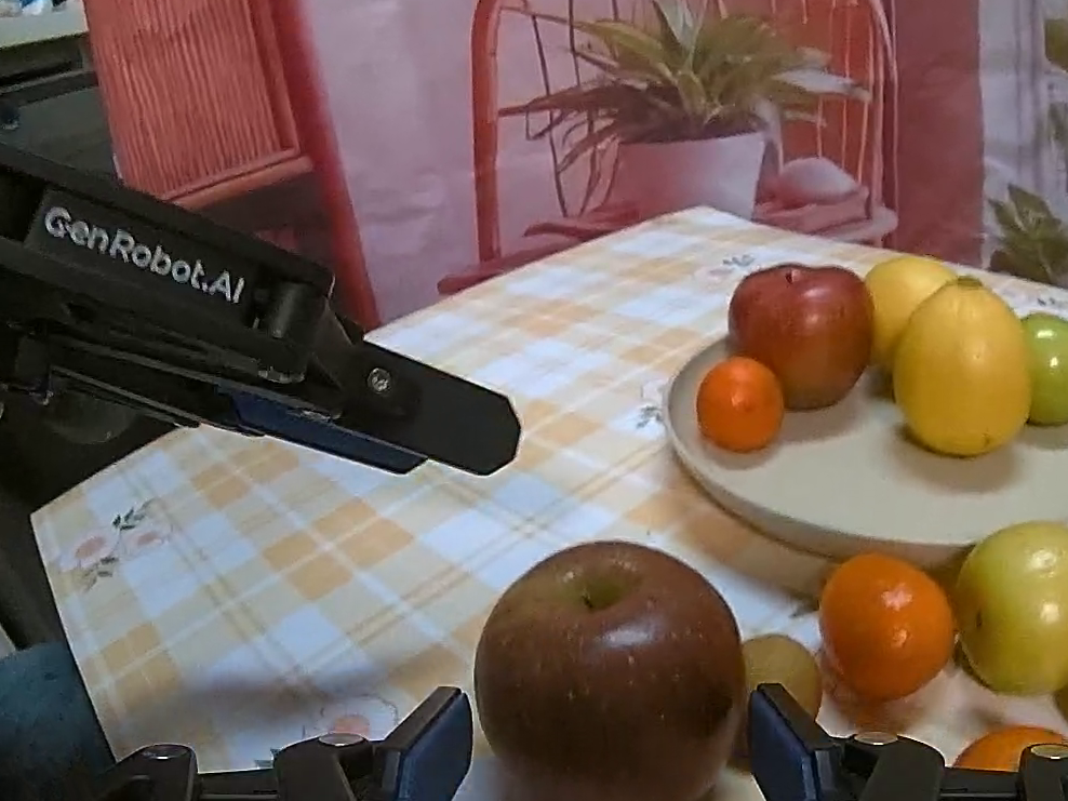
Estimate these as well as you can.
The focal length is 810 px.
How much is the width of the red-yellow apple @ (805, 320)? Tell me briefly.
Approximately 2.3 inches.

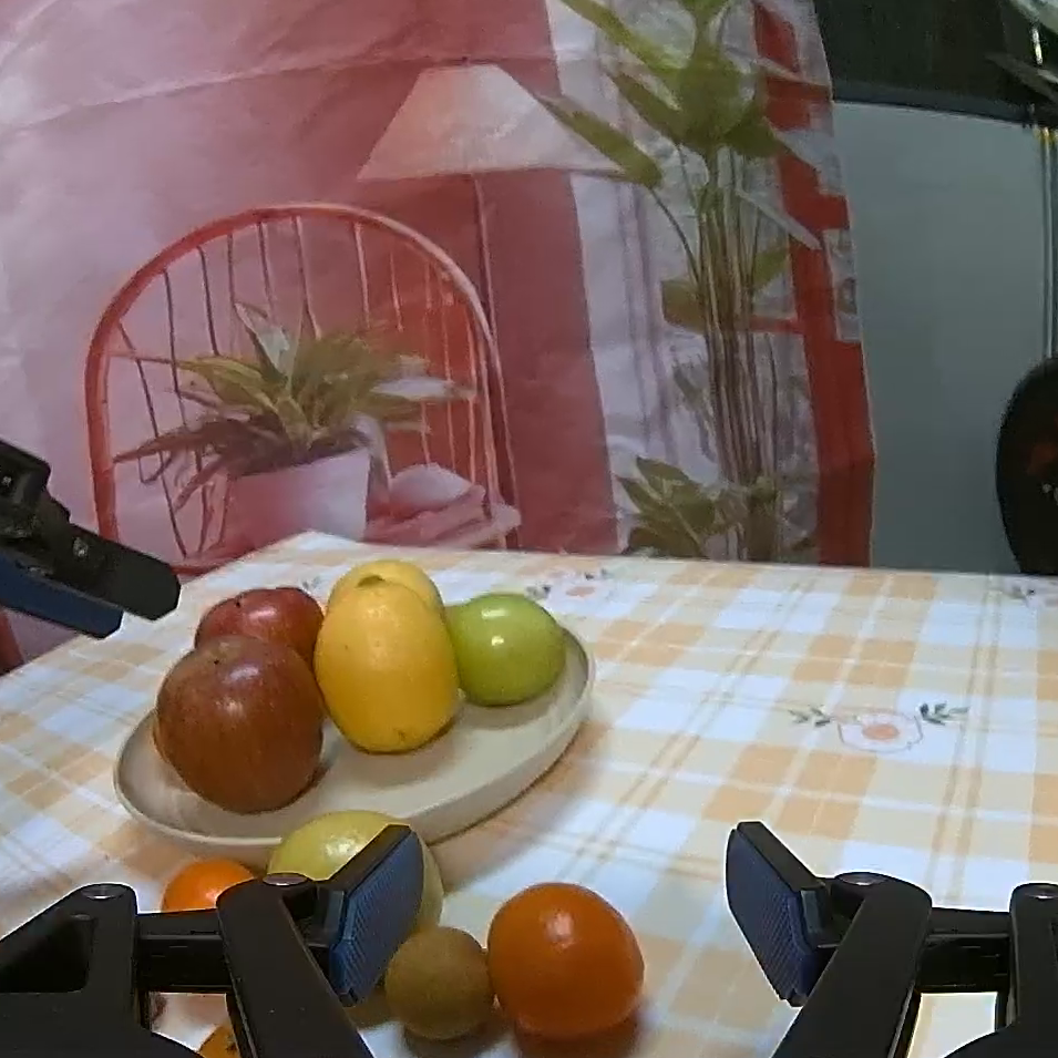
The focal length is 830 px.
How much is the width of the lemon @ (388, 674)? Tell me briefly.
Approximately 2.0 inches.

